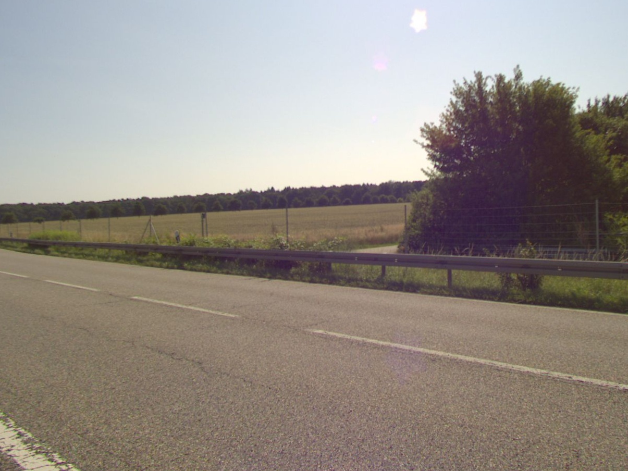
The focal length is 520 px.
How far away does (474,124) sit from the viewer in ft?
64.5

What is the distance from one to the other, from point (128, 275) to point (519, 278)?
12942 mm

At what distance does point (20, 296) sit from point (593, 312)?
40.6ft

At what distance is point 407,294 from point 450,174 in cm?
1015

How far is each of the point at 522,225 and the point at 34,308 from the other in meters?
17.2

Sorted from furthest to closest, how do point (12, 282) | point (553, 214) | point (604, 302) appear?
point (553, 214)
point (12, 282)
point (604, 302)

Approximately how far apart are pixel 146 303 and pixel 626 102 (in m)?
39.8

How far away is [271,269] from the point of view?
16350 millimetres

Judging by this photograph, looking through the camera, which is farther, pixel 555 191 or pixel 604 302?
pixel 555 191

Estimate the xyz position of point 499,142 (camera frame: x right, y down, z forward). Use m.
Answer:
(6.75, -3.29, 18.34)

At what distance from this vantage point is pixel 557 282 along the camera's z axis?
10.6 metres

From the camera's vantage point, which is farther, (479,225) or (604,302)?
(479,225)

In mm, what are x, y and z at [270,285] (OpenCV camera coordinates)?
(-1120, 1277, 14034)

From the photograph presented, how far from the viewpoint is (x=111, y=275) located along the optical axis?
18.5 metres

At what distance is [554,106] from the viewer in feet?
61.6

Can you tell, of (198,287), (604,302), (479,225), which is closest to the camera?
(604,302)

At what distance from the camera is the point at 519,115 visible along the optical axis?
19471 mm

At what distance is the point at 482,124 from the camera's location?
20.2 metres

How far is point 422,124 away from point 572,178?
6.35m

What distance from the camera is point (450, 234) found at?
19259 millimetres

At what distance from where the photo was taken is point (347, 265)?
47.3 feet

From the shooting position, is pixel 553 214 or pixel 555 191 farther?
pixel 555 191

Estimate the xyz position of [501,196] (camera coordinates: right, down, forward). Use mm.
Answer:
(7780, -1588, 20897)
